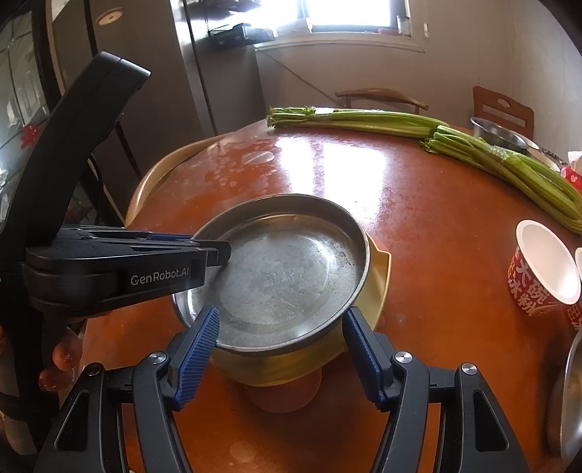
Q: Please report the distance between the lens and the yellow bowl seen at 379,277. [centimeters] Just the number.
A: 14.9
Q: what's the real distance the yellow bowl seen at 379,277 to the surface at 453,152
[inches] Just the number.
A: 15.3
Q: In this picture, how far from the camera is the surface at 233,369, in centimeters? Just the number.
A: 11.8
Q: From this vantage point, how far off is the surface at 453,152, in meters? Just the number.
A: 0.364
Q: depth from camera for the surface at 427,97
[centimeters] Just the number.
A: 98.9
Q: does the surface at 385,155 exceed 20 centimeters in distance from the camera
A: Yes
